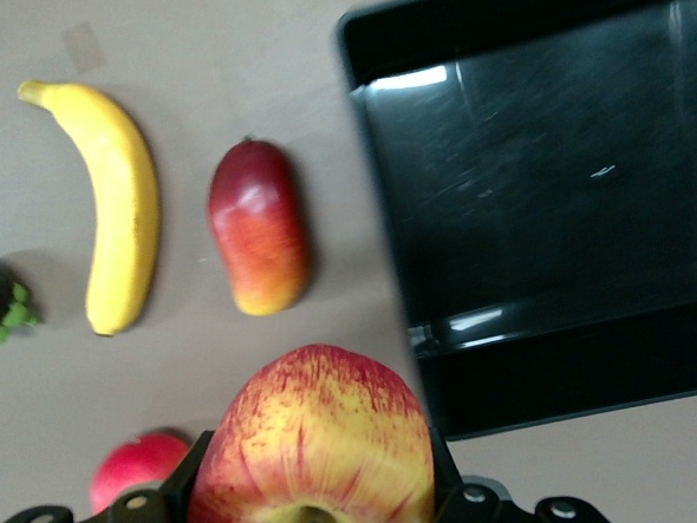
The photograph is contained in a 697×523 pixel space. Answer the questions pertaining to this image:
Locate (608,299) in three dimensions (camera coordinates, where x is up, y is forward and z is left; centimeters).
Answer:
(-2.9, 34.1, -19.6)

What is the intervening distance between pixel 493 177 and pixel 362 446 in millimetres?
261

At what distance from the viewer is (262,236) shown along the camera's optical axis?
0.293 m

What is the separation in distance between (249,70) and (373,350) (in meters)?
0.227

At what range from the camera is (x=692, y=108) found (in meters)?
0.308

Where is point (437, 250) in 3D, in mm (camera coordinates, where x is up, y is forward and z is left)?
(8, 341, -66)

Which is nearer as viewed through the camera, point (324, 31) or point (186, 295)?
point (324, 31)

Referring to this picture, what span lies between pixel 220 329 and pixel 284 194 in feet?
0.455

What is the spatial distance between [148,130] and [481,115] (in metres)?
0.239

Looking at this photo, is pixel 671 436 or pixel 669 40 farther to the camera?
pixel 671 436

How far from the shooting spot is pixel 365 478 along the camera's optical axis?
0.356ft

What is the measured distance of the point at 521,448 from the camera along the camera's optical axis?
375mm

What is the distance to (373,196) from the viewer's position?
336 mm

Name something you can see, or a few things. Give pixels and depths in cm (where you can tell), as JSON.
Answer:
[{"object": "apple", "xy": [313, 461], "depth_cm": 10.7}, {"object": "box", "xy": [377, 164]}]

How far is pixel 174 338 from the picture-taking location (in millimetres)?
373

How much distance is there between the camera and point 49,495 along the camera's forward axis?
0.418m

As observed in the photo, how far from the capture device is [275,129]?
1.086 feet
